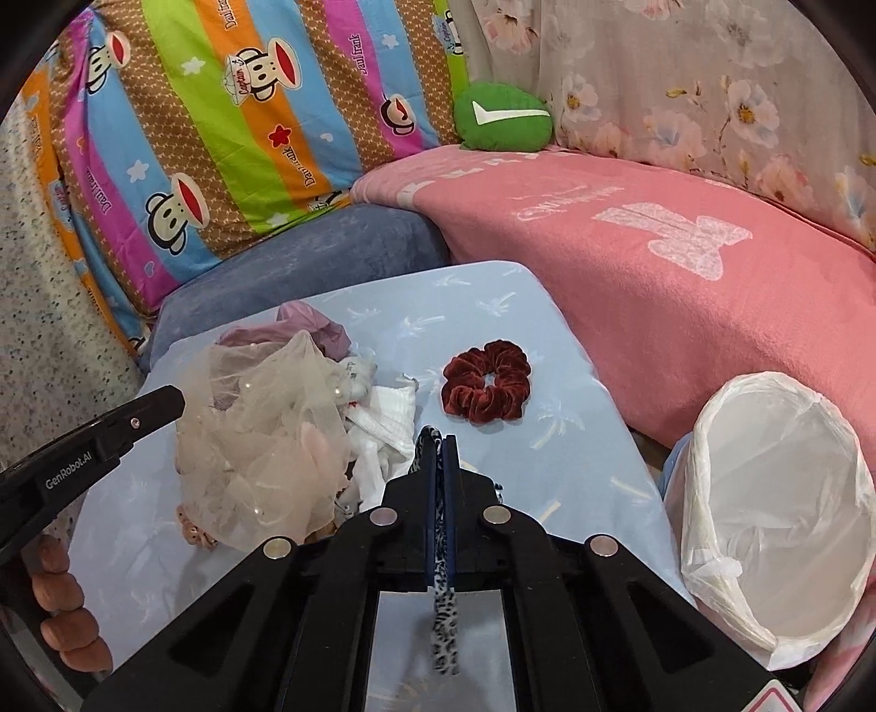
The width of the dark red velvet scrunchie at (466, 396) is 0.070 m.
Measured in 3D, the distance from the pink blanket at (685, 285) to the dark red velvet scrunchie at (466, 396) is 0.275 m.
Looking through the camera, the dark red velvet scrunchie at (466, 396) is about 0.259 m away.
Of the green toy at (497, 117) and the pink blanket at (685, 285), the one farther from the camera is the green toy.
